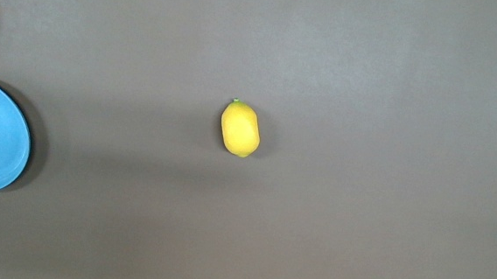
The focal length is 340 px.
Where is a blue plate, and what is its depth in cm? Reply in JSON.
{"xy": [3, 129], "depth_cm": 56.4}
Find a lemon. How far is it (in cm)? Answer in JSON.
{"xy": [239, 120], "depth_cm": 51.5}
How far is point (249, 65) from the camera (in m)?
0.544
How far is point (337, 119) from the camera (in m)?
0.564
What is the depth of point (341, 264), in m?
0.629
